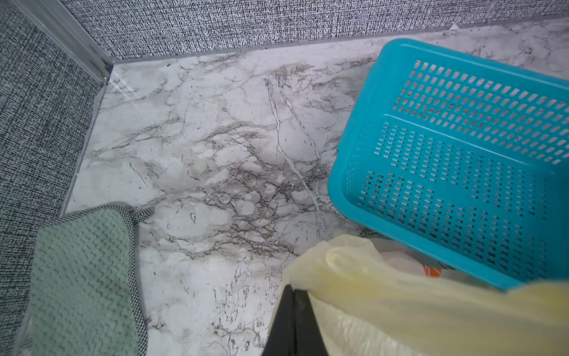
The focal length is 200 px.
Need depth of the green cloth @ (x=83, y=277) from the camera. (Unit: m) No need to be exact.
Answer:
0.25 m
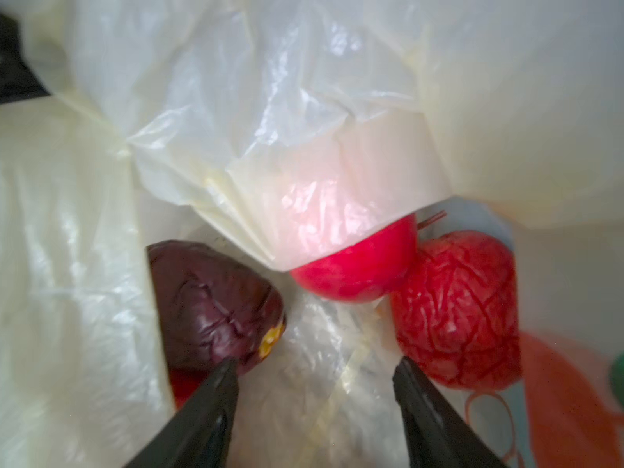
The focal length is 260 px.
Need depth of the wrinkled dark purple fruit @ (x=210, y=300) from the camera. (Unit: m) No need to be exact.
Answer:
0.11 m
